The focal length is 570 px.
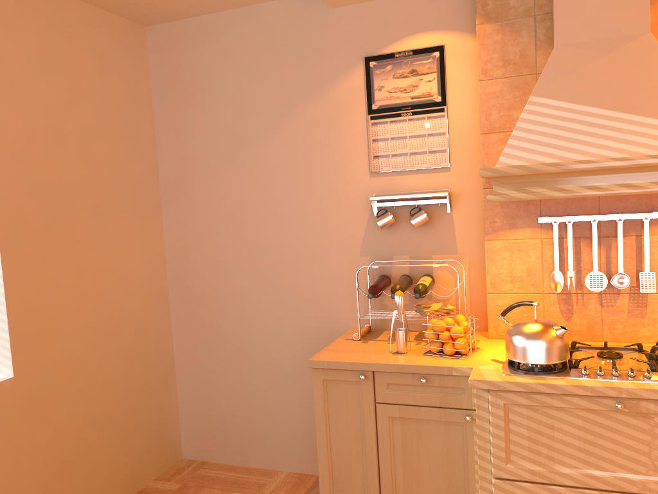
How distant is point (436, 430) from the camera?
2434mm

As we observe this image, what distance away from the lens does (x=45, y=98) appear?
2.73 metres

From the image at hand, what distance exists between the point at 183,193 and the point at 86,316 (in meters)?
0.94

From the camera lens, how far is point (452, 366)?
7.73 ft

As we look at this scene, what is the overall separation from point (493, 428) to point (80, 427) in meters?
2.02

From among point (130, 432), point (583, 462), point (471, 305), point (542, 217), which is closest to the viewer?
point (583, 462)

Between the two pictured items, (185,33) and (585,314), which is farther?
(185,33)

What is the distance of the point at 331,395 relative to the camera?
8.50 ft

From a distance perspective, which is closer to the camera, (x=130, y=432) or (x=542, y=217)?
(x=542, y=217)

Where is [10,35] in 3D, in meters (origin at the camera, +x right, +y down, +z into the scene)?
(-1.43, -0.95, 2.56)

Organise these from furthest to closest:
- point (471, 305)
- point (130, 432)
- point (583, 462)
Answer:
1. point (130, 432)
2. point (471, 305)
3. point (583, 462)

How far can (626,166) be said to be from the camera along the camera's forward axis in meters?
1.98

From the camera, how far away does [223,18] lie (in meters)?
3.25

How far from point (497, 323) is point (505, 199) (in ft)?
2.65

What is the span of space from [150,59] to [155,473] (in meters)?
2.49

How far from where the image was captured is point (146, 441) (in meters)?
3.34

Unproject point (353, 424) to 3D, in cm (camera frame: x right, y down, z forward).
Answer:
(11, 80, 257)

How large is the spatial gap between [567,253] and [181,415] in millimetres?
2503

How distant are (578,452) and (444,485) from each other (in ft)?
2.00

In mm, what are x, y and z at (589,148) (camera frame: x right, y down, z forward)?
(953, -358, 2085)

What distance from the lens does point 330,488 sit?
263 centimetres

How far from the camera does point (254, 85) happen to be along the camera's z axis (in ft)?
10.6

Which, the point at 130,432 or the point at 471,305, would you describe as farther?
the point at 130,432
